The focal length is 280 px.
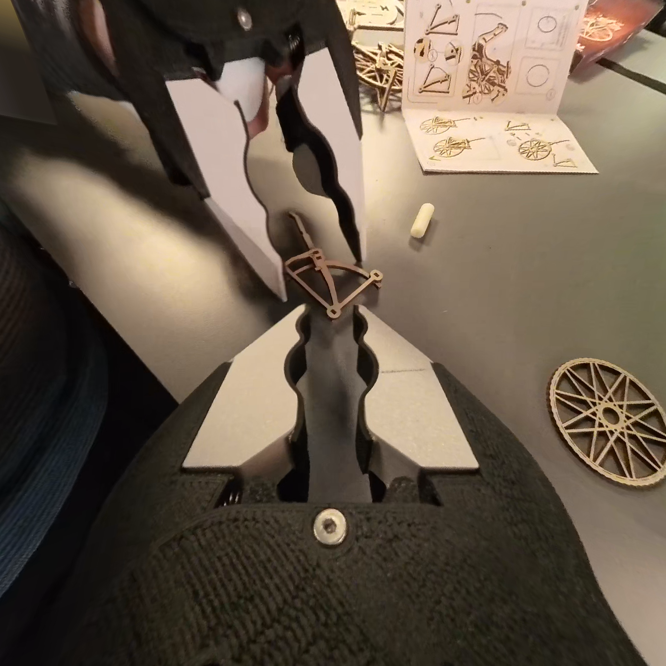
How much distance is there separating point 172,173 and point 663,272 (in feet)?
1.08

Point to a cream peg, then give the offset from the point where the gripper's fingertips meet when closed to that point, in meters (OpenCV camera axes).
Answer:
[422,220], offset (0.063, -0.065, 0.042)

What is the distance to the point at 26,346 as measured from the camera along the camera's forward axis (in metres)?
0.16

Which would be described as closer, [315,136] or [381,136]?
[315,136]

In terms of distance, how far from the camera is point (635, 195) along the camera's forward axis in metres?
0.24

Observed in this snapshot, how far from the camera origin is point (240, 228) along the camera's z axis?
0.436 feet

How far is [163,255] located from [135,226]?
0.03 meters

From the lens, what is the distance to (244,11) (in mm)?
110

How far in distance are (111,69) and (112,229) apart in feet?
0.28

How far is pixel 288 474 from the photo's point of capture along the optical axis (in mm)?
131

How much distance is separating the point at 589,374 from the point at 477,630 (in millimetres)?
182

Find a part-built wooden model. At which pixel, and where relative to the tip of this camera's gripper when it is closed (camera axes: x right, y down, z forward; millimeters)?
(378, 61), offset (43, -239, 107)

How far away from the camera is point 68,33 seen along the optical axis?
5.89 inches

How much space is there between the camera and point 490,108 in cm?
27.3

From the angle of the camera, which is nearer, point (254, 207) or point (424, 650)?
point (424, 650)

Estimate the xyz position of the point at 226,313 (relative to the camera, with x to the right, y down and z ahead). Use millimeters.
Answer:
(-62, -12, 162)

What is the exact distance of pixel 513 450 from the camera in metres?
0.07

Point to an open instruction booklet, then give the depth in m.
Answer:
(504, 144), 0.253 m

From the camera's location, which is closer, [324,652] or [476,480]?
[324,652]

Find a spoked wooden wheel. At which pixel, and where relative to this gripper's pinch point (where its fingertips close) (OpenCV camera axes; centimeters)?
(609, 421), offset (15.2, 6.2, 0.0)

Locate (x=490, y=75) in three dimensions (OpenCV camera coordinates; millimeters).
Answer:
(148, -242, 262)
